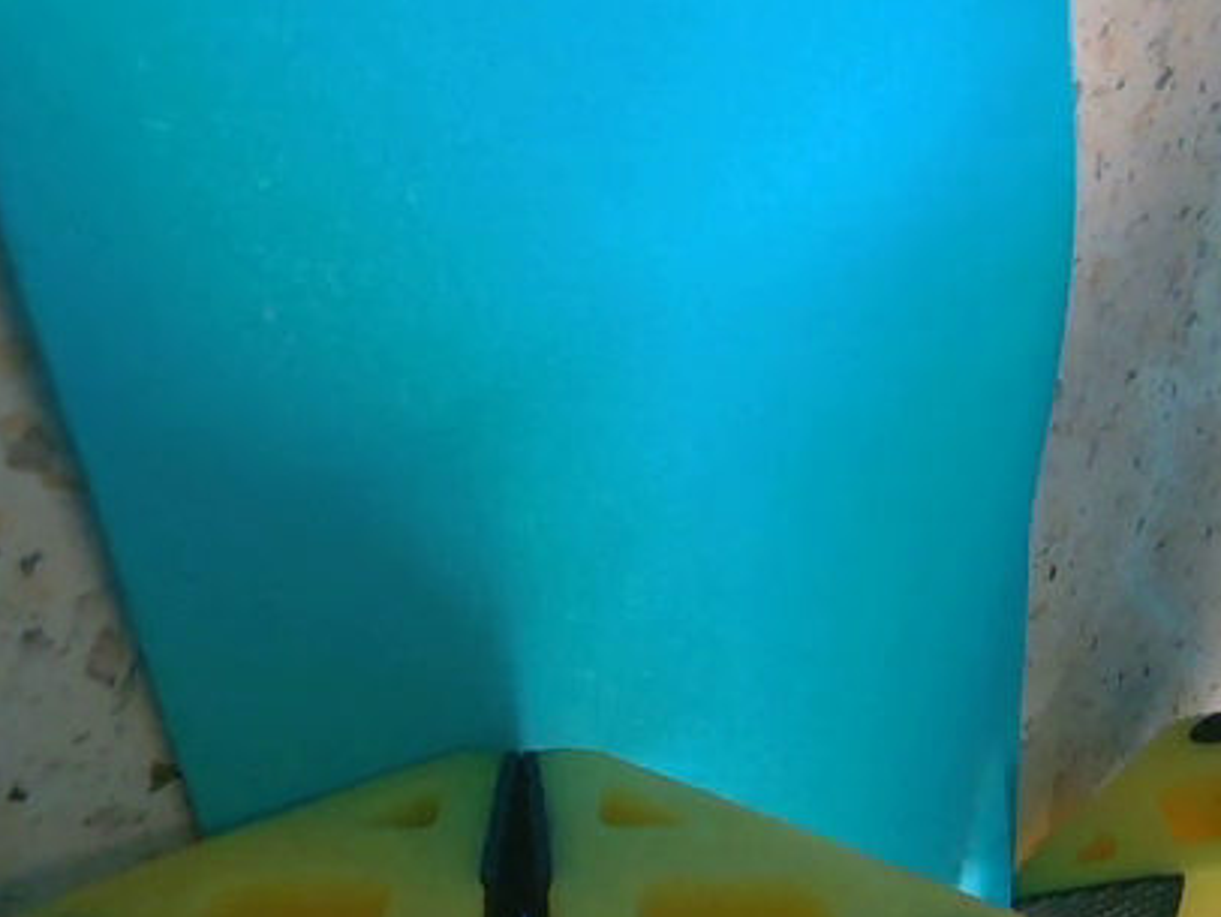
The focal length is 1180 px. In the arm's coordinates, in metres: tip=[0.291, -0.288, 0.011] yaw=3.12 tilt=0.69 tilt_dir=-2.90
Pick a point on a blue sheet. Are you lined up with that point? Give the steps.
Blue sheet: pixel (515, 85)
Spot straight below the gripper: (507, 801)
Offset right in the picture ≈ 0.000 m
Offset up in the picture ≈ 0.056 m
Picture right, in the arm's axes = (cos(yaw), sin(yaw)) = (cos(3.12), sin(3.12)) = (-1.000, 0.022)
Picture up, in the arm's axes = (-sin(yaw), cos(yaw)) = (-0.022, -1.000)
Move = offset right * picture right + offset up * picture up = 0.000 * (-1.000, 0.022) + 0.056 * (-0.022, -1.000) = (-0.001, -0.056) m
New position = tip + move = (0.291, -0.288) + (-0.001, -0.056) = (0.290, -0.344) m
Length of the move = sqrt((-0.001)^2 + (-0.056)^2) = 0.056 m
Lined up (within 0.02 m)? 0.056 >= 0.02, so no
